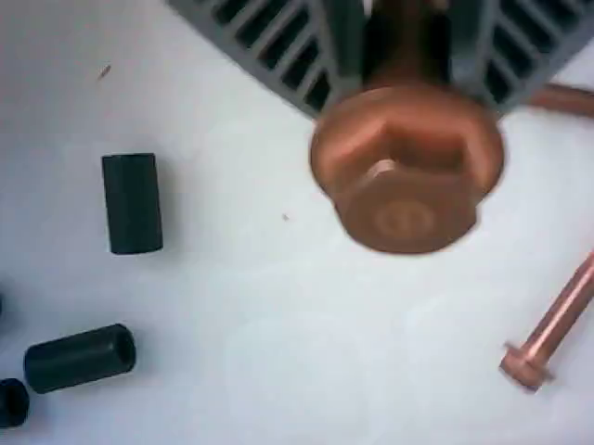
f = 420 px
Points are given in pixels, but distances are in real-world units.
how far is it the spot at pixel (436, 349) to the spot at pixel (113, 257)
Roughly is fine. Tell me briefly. Roughly 25 cm.
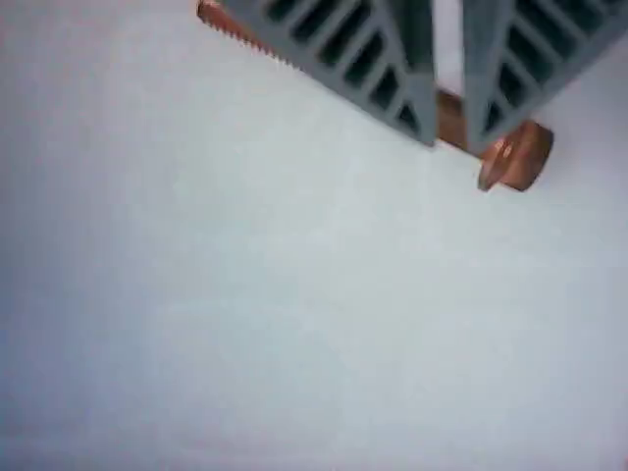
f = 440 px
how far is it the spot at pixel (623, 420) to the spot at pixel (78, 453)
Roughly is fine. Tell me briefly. Roughly 22 cm.
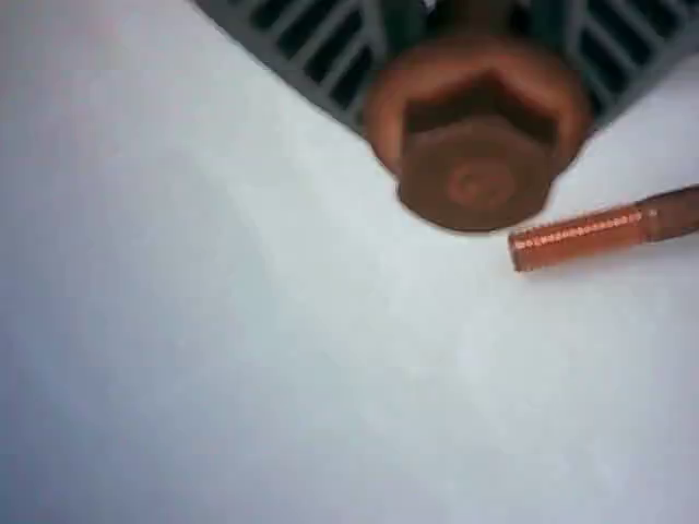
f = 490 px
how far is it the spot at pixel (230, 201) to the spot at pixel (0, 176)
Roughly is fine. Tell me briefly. Roughly 11 cm.
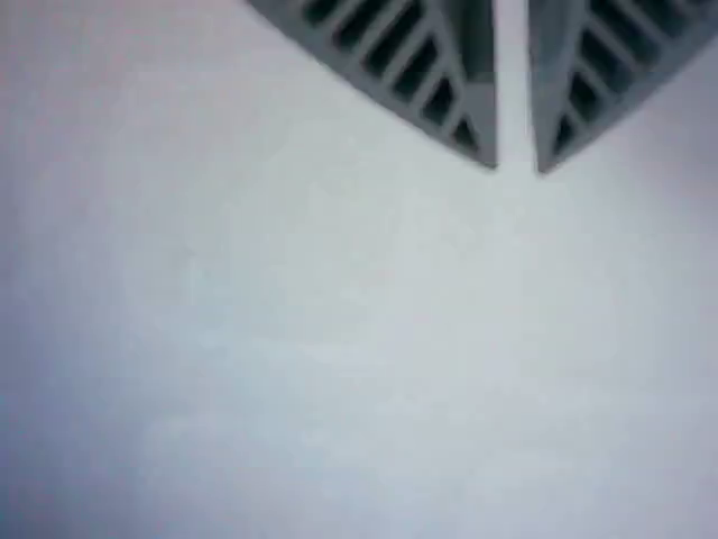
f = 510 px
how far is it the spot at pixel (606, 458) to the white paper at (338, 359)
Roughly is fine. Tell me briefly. Roughly 9 cm.
